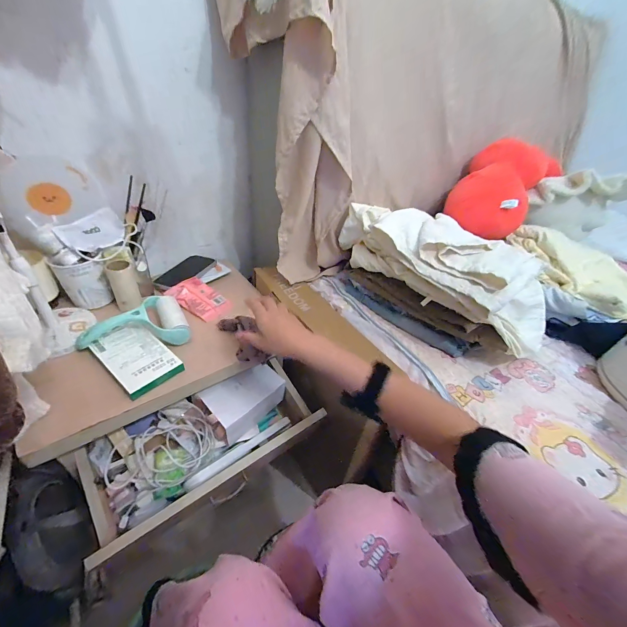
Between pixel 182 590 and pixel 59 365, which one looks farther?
pixel 59 365

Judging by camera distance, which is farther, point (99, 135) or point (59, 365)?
point (99, 135)

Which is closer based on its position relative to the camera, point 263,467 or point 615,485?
point 615,485

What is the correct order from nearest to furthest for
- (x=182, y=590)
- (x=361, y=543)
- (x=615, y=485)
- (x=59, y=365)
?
(x=361, y=543) < (x=182, y=590) < (x=615, y=485) < (x=59, y=365)

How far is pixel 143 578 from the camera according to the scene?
66.0cm

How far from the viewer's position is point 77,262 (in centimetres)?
56.7

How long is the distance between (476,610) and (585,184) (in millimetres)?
1014

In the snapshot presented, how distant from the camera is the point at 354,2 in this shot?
51.4 centimetres

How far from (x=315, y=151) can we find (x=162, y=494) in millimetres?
673

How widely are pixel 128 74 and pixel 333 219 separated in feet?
1.482

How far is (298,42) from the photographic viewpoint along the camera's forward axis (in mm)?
482

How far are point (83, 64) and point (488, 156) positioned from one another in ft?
3.084

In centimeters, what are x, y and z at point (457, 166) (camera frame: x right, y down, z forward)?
(42.5, -43.6, 90.6)

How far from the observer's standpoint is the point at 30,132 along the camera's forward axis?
0.509 meters

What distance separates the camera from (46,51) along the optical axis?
47.2cm

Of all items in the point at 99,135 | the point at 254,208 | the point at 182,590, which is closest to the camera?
the point at 182,590

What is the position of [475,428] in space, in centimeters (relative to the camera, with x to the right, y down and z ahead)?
(17.2, 12.2, 32.4)

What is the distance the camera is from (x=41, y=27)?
45.5 cm

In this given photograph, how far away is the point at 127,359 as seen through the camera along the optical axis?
0.506 m

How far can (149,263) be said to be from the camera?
0.764 m

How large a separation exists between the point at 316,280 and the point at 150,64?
19.94 inches

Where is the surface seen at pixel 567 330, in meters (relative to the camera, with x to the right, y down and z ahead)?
(0.574, 0.039, 0.693)

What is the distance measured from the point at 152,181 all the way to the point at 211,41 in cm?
29.3
